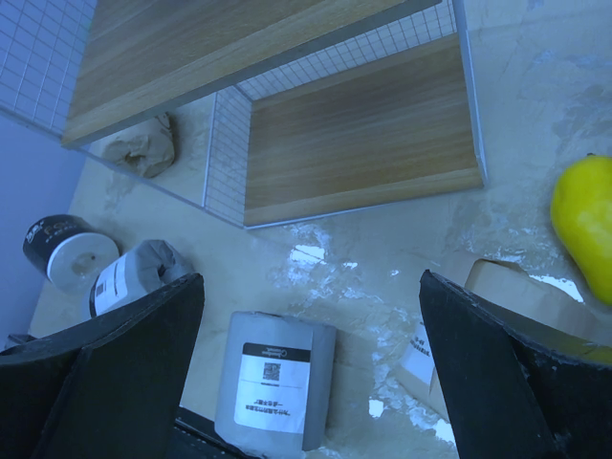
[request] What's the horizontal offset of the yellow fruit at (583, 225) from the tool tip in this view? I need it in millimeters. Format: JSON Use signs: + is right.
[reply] {"right_mm": 206}
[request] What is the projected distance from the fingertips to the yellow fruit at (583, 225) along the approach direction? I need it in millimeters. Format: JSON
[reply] {"value_mm": 104}
